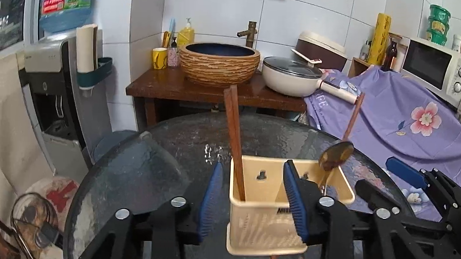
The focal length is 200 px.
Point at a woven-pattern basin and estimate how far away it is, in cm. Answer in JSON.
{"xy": [207, 64], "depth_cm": 73.5}
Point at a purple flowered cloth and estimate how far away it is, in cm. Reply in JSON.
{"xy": [402, 121], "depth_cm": 71.0}
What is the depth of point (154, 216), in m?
0.067
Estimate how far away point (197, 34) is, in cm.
106.1
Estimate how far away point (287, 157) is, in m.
0.497
